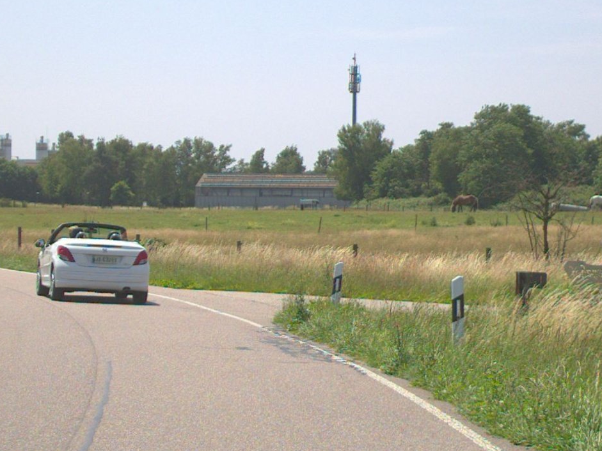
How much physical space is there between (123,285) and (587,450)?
23.4 meters

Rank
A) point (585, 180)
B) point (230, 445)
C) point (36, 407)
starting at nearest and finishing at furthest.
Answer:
point (230, 445), point (36, 407), point (585, 180)

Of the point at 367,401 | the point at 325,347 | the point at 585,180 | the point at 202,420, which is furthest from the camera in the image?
the point at 585,180

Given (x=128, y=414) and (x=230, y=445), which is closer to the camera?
(x=230, y=445)

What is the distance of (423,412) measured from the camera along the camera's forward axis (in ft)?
64.8

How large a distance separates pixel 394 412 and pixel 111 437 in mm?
3686

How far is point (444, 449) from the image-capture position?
53.5ft

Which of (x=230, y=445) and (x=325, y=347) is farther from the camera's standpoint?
(x=325, y=347)

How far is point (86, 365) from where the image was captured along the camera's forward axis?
25290 millimetres

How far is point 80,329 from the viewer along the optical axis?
1305 inches

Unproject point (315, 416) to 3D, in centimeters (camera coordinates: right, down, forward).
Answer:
(13, 164, 1897)

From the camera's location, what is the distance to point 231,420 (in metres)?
18.2

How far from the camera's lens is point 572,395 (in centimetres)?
1849

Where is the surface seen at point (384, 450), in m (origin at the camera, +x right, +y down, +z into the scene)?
(0.62, 1.65, 16.18)

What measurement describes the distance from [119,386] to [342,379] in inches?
115

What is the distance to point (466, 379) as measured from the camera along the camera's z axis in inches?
795

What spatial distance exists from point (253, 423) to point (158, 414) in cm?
103

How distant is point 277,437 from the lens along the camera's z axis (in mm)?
16828

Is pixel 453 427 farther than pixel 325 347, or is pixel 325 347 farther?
pixel 325 347

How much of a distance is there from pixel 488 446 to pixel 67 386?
647 cm

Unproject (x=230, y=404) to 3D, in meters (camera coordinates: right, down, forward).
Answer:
(-0.63, 1.60, 19.67)

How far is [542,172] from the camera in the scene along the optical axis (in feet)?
156

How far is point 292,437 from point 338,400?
382 centimetres
